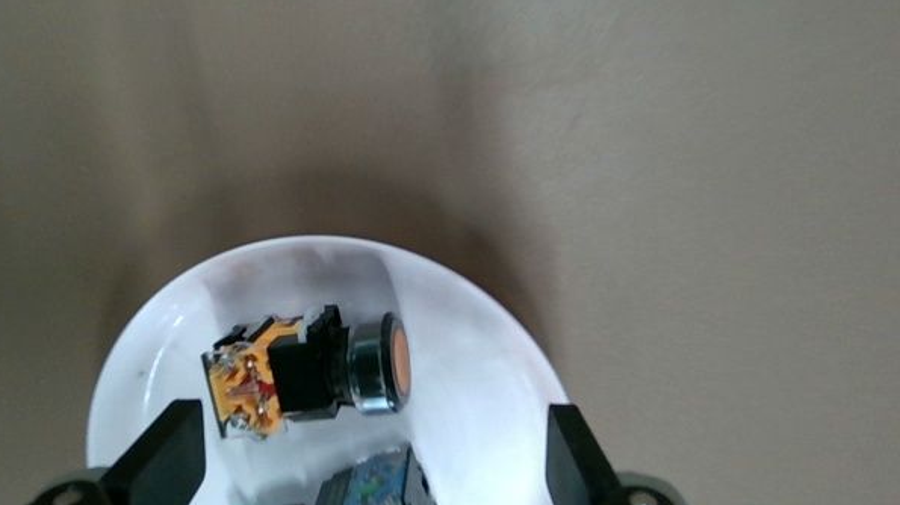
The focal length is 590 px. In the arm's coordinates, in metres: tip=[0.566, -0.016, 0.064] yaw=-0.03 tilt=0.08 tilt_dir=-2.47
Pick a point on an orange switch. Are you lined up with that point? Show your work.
Orange switch: pixel (312, 374)
Going straight down, the gripper lands at: (392, 369)
Error right in the image ≈ -0.027 m
Error up in the image ≈ -0.002 m
Image right, in the arm's axes = (cos(yaw), sin(yaw)) = (cos(-0.03), sin(-0.03)) = (1.000, -0.030)
Image up, in the arm's axes = (-sin(yaw), cos(yaw)) = (0.030, 1.000)
Move = error right · image right + error up · image up = -0.027 · (1.000, -0.030) + (-0.002) · (0.030, 1.000) = (-0.027, -0.001) m
Goal = tip + move = (0.566, -0.016) + (-0.027, -0.001) = (0.539, -0.017) m
Length of the move = √((-0.027)² + (-0.001)²) = 0.027 m
Lined up (within 0.02 m)? 0.027 ≥ 0.02, so no
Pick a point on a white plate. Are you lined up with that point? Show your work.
White plate: pixel (492, 369)
Going straight down, the gripper lands at: (392, 369)
Error right in the image ≈ 0.035 m
Error up in the image ≈ -0.012 m
Image right, in the arm's axes = (cos(yaw), sin(yaw)) = (cos(-0.03), sin(-0.03)) = (1.000, -0.030)
Image up, in the arm's axes = (-sin(yaw), cos(yaw)) = (0.030, 1.000)
Move = error right · image right + error up · image up = 0.035 · (1.000, -0.030) + (-0.012) · (0.030, 1.000) = (0.035, -0.013) m
Goal = tip + move = (0.566, -0.016) + (0.035, -0.013) = (0.601, -0.029) m
Length of the move = √(0.035² + (-0.013)²) = 0.037 m
Lined up (within 0.02 m)? 0.037 ≥ 0.02, so no
